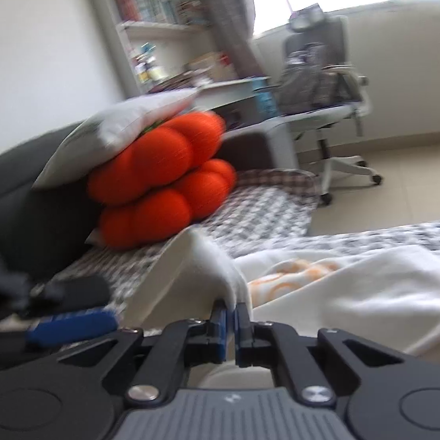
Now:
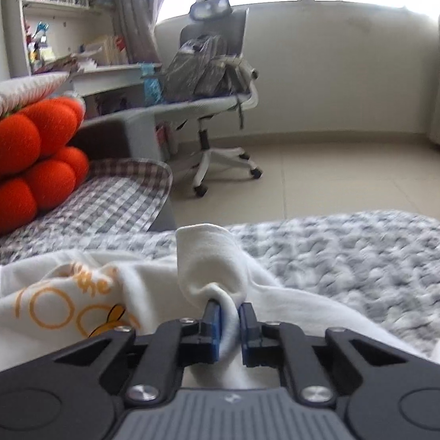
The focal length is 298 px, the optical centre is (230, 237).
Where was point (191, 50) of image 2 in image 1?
[299, 61]
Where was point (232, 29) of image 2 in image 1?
[332, 37]
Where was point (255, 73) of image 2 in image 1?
[365, 79]
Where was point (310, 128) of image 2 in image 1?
[419, 131]
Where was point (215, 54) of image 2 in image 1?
[325, 64]
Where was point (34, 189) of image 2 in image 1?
[188, 199]
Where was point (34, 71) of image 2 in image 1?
[147, 90]
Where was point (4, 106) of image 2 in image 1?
[146, 121]
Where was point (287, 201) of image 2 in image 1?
[410, 205]
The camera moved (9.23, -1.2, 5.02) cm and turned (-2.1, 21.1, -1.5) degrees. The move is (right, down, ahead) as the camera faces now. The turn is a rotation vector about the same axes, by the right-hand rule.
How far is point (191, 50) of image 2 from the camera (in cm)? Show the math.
In image 1: (299, 61)
Lens distortion: too large to triangulate
Depth by eye ≈ 134.4 cm
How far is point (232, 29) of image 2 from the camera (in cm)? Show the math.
In image 1: (332, 37)
Lens distortion: too large to triangulate
Depth by eye ≈ 133.7 cm
